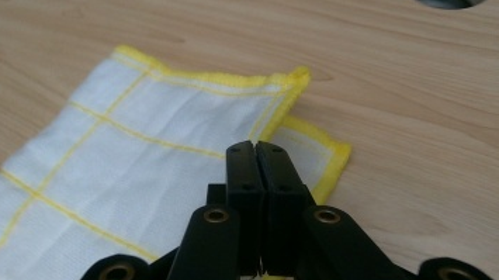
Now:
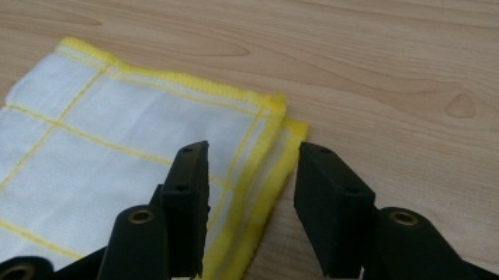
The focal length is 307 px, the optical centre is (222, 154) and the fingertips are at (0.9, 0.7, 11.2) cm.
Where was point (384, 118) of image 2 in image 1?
[476, 154]
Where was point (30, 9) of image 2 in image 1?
[116, 23]
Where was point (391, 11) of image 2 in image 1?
[480, 44]
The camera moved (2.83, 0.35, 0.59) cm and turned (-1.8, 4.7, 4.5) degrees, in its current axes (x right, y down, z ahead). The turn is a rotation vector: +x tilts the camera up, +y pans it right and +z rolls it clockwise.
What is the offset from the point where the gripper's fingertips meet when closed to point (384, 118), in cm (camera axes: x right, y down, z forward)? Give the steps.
In image 1: (476, 154)
Lens distortion: small
Without the rotation = (476, 154) rotated by (1.8, -4.7, -4.5) degrees = (435, 127)
Shift in x = 435 - 384 = 51 px
Pixels from centre = 435 - 222 = 213 px
Depth = (focal length * move right - pixels from centre * move ahead) / shift = (307 * 2.83 - 213 * 0.59) / 51 = (868.81 - 125.67) / 51 = 743.14 / 51 = 14.6 cm
Right of the camera = (x - centre x) * depth / focal length = (384 - 222) * 14.6 / 307 = 7.7 cm
Down from the camera = (y - centre y) * depth / focal length = (118 - 154) * 14.6 / 307 = -1.7 cm
From the fingertips = (right, down, depth) - fingertips = (7.7, -1.7, 14.6) - (0.9, 0.7, 11.2) = (6.8, -2.4, 3.4) cm
If I closed now, would that point be between the fingertips? no
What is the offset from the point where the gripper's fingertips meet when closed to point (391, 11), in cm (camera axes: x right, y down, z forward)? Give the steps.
In image 1: (480, 44)
Lens distortion: small
Without the rotation = (480, 44) rotated by (1.8, -4.7, -4.5) degrees = (433, 22)
Shift in x = 433 - 391 = 42 px
Pixels from centre = 433 - 222 = 211 px
Depth = (focal length * move right - pixels from centre * move ahead) / shift = (307 * 2.83 - 211 * 0.59) / 42 = (868.81 - 124.49) / 42 = 744.32 / 42 = 17.7 cm
Right of the camera = (x - centre x) * depth / focal length = (391 - 222) * 17.7 / 307 = 9.7 cm
Down from the camera = (y - centre y) * depth / focal length = (11 - 154) * 17.7 / 307 = -8.2 cm
From the fingertips = (right, down, depth) - fingertips = (9.7, -8.2, 17.7) - (0.9, 0.7, 11.2) = (8.8, -8.9, 6.5) cm
If I closed now, would that point be between the fingertips? no
